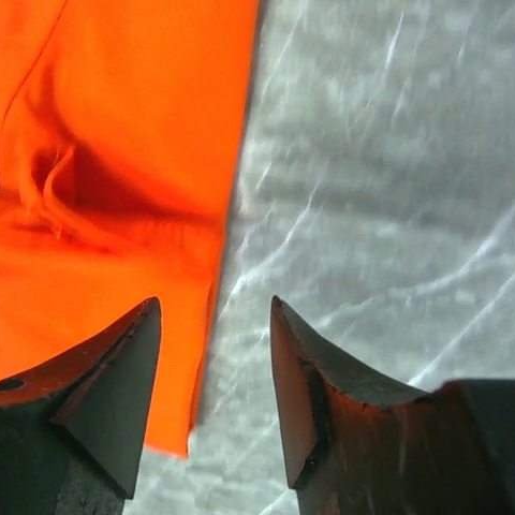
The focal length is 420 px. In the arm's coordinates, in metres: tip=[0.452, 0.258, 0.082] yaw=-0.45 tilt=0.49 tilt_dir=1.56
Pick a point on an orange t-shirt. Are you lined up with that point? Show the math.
Orange t-shirt: at (59, 136)
Going straight down, the gripper lands at: (248, 238)
Offset right in the picture ≈ -0.083 m
Offset up in the picture ≈ 0.049 m
Picture right, in the arm's axes = (cos(yaw), sin(yaw)) = (cos(-0.45), sin(-0.45)) = (0.900, -0.435)
Picture up, in the arm's axes = (-sin(yaw), cos(yaw)) = (0.435, 0.900)
Move = offset right · picture right + offset up · picture up = -0.083 · (0.900, -0.435) + 0.049 · (0.435, 0.900) = (-0.053, 0.080) m
Goal = tip + move = (0.452, 0.258) + (-0.053, 0.080) = (0.399, 0.338) m
Distance to move = √((-0.053)² + 0.080²) = 0.096 m
Lined up (within 0.02 m)? 0.096 ≥ 0.02, so no
